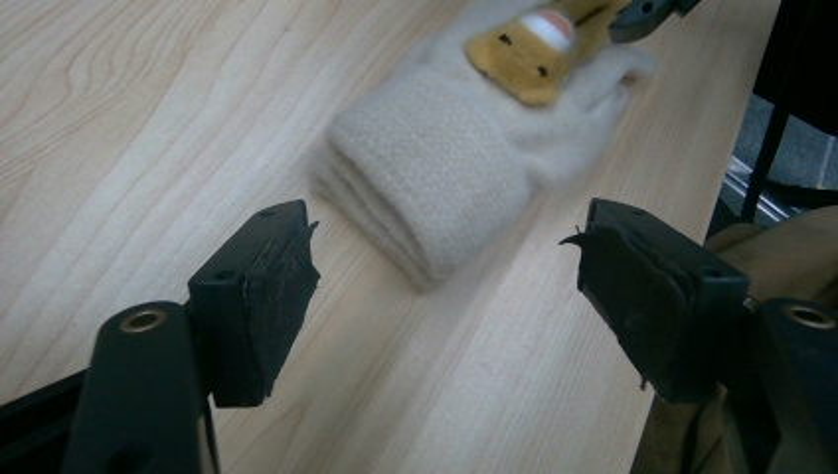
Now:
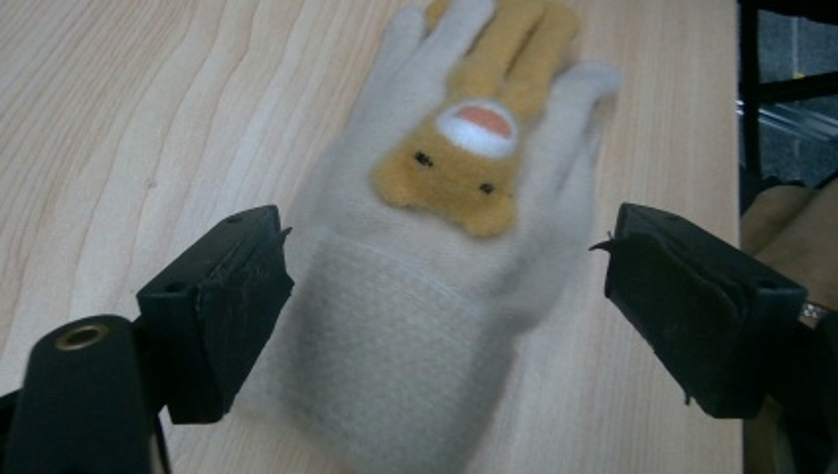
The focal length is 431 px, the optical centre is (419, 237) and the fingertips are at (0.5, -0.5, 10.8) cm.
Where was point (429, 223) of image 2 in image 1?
[496, 85]
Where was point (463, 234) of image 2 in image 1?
[516, 100]
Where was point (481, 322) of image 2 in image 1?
[512, 162]
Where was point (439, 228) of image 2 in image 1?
[502, 90]
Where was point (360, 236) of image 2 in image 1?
[449, 76]
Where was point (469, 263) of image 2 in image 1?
[516, 119]
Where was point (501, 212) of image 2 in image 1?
[546, 93]
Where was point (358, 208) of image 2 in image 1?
[452, 59]
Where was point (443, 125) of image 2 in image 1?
[526, 19]
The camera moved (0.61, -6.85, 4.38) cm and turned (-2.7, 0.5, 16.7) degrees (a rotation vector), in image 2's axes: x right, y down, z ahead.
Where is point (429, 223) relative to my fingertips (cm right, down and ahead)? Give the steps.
Same point in image 1: (496, 85)
Lens distortion: small
Corrected for the turn = (496, 85) rotated by (2.7, -0.5, -16.7) degrees = (443, 47)
Shift in y = 47 - 223 = -176 px
Pixels from centre = 47 - 237 = -190 px
Depth = (focal length · move down - pixels from centre · move ahead) / shift = (431 · (-6.85) - (-190) · 4.38) / (-176) = (-2952.35 - (-832.2)) / (-176) = -2120.15 / (-176) = 12.0 cm
Right of the camera = (x - centre x) · depth / focal length = (429 - 419) · 12.0 / 431 = 0.3 cm
Down from the camera = (y - centre y) · depth / focal length = (223 - 237) · 12.0 / 431 = -0.4 cm
Offset = (right, down, depth) - fingertips = (0.3, -0.4, 12.0) - (0.5, -0.5, 10.8) = (-0.2, 0.1, 1.2) cm
Would the fingertips close on that exact spot? maybe
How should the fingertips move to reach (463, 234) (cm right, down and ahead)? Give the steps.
Same point in image 1: (516, 100)
Lens distortion: small
Corrected for the turn = (516, 100) rotated by (2.7, -0.5, -16.7) degrees = (467, 56)
Shift in y = 56 - 234 = -178 px
Pixels from centre = 56 - 237 = -181 px
Depth = (focal length · move down - pixels from centre · move ahead) / shift = (431 · (-6.85) - (-181) · 4.38) / (-178) = (-2952.35 - (-792.78)) / (-178) = -2159.57 / (-178) = 12.1 cm
Right of the camera = (x - centre x) · depth / focal length = (463 - 419) · 12.1 / 431 = 1.2 cm
Down from the camera = (y - centre y) · depth / focal length = (234 - 237) · 12.1 / 431 = -0.1 cm
Offset = (right, down, depth) - fingertips = (1.2, -0.1, 12.1) - (0.5, -0.5, 10.8) = (0.7, 0.4, 1.3) cm
Would the fingertips close on that exact spot? maybe
